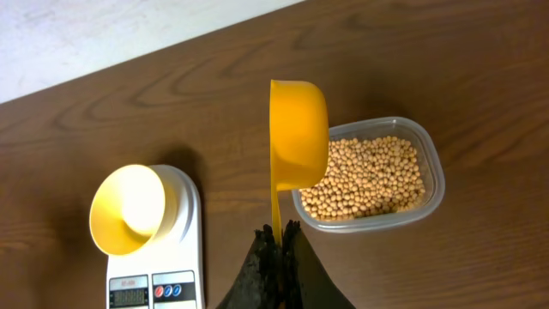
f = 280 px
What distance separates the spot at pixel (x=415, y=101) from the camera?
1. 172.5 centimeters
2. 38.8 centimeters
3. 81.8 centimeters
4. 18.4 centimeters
2. 38.8 centimeters

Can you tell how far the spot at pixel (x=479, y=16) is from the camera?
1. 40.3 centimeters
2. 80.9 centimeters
1. 40.3 centimeters

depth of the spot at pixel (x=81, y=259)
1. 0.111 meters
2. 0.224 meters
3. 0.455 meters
3. 0.455 meters

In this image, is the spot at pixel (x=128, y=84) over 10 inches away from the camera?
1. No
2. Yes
2. Yes

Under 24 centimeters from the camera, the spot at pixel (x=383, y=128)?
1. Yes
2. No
2. No

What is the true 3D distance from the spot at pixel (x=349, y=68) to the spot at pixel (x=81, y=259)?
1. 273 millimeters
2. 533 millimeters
2. 533 millimeters

